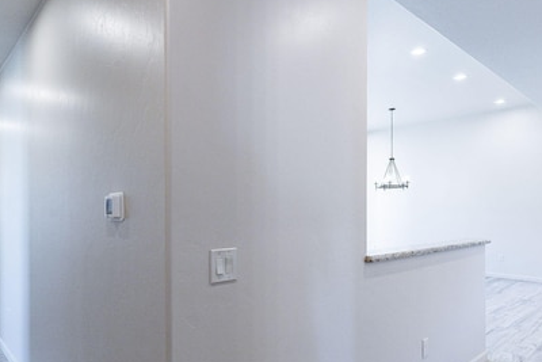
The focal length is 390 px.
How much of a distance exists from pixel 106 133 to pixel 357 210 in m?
1.31

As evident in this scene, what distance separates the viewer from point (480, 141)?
7.59m

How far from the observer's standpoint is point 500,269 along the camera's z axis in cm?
741

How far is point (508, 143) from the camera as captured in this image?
7.33m

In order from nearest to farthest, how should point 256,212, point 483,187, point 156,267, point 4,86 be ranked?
point 156,267 → point 256,212 → point 4,86 → point 483,187

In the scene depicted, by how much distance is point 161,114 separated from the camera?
131cm

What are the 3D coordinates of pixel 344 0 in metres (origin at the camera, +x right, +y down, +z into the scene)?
(0.36, -0.91, 2.08)

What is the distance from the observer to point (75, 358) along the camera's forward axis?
1894 millimetres

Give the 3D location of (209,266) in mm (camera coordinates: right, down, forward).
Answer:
(-225, 308, 1357)

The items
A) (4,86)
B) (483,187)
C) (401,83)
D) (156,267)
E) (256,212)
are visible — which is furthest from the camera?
(483,187)

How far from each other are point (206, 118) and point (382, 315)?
5.02 ft

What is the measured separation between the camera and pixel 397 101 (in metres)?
6.56

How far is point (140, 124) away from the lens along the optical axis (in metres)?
1.43

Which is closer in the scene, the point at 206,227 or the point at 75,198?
the point at 206,227

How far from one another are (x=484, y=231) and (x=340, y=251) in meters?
6.63

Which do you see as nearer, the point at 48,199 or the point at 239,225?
the point at 239,225

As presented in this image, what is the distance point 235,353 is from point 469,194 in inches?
288

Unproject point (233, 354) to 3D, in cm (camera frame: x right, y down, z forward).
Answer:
(-14, 66, 142)

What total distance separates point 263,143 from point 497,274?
740 cm

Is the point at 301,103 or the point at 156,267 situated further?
the point at 301,103

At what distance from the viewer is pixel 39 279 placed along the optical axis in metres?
2.37

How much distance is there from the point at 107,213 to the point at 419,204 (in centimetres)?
764

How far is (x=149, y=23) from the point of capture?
4.54 ft
